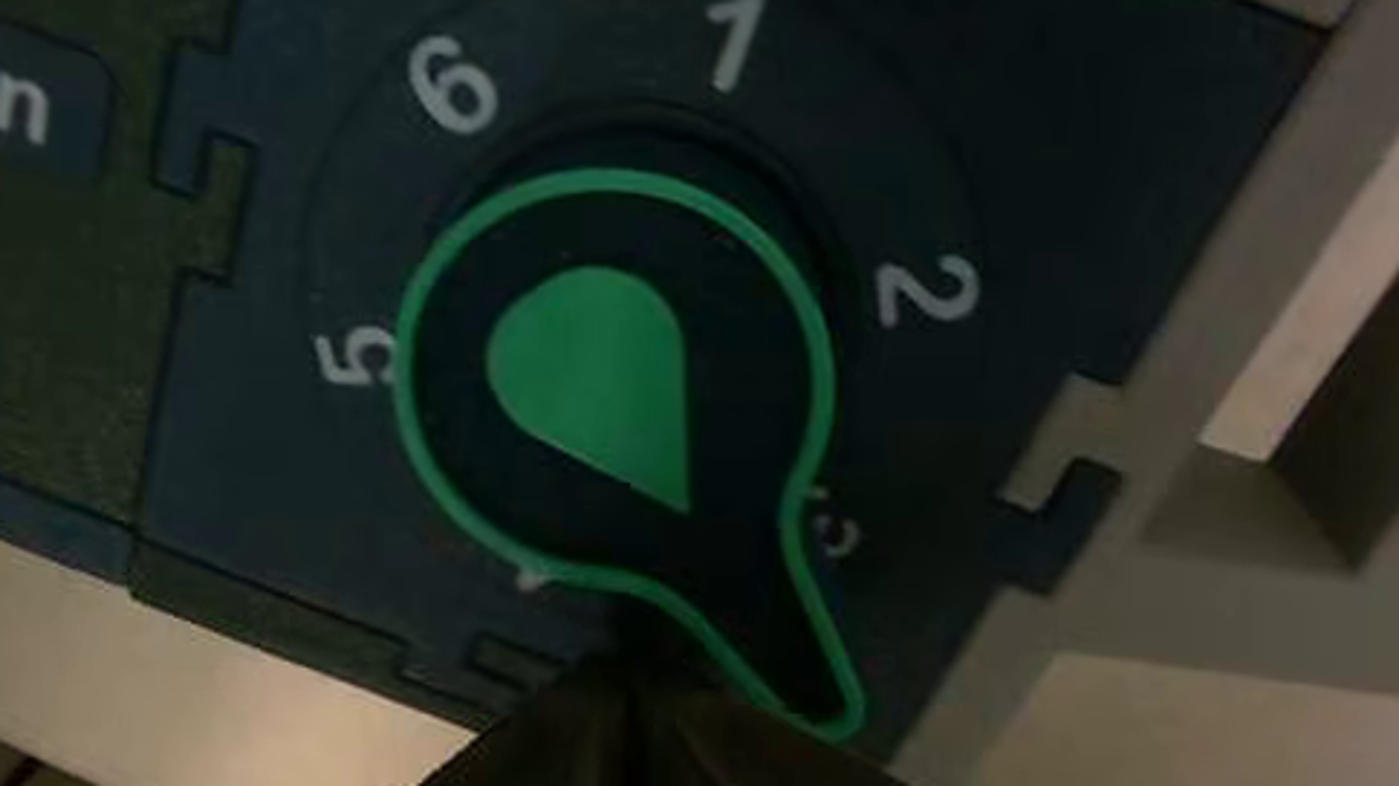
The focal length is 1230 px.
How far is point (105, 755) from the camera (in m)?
0.299
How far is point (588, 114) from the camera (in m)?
0.124
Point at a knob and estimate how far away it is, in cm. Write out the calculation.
Position in the image: (596, 382)
Endpoints: (412, 461), (832, 426)
Apparent size = sqrt((832 - 412)^2 + (461 - 426)^2) = 421 px
Actual size: about 4.0 cm
Distance from the camera = focal length * actual size / apparent size = 1230 * 4.0 / 421 = 11.7 cm
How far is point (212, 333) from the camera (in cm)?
14.3
